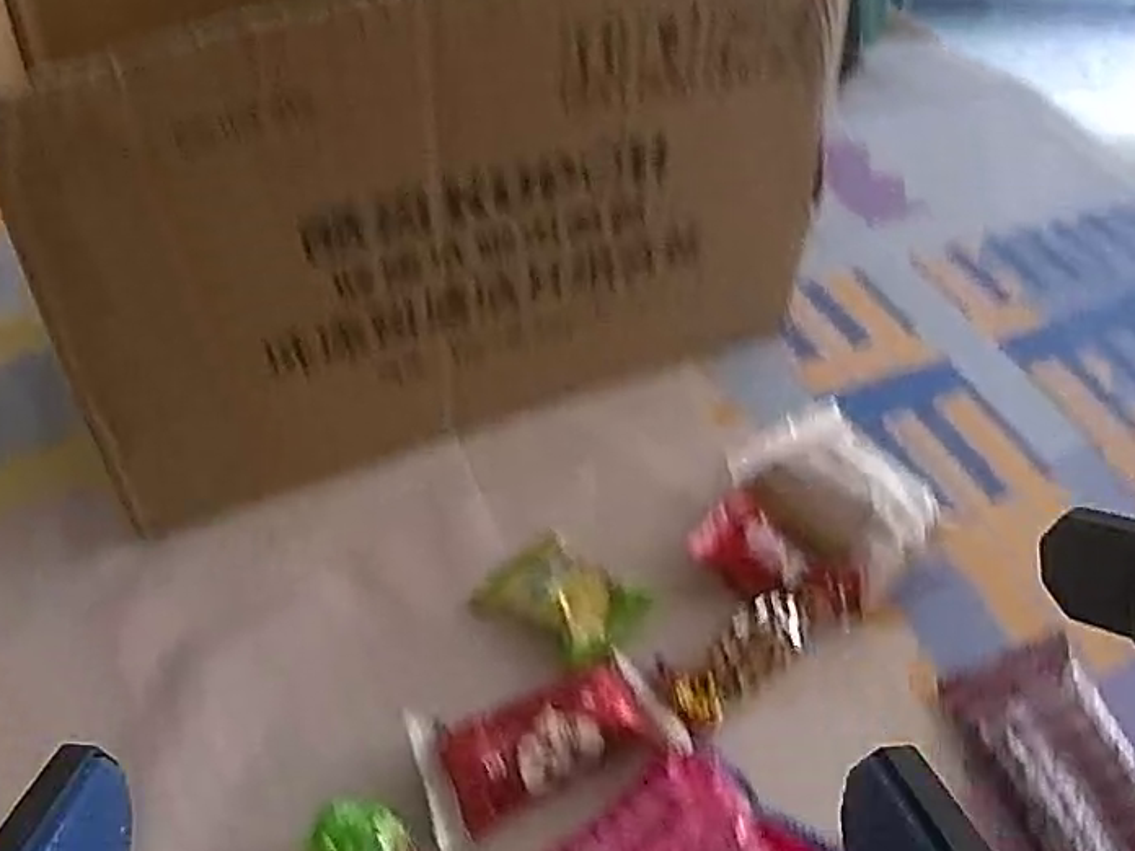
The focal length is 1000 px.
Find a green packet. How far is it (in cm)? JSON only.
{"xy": [558, 594], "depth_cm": 25.7}
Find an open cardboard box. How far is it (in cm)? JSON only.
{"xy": [408, 178], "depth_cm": 23.8}
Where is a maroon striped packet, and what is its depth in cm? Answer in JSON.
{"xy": [1085, 788], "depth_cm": 21.4}
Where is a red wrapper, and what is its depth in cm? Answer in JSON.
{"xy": [537, 747], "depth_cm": 22.3}
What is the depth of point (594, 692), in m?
0.232
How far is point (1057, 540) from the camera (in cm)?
13.7
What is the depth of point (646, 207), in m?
0.274
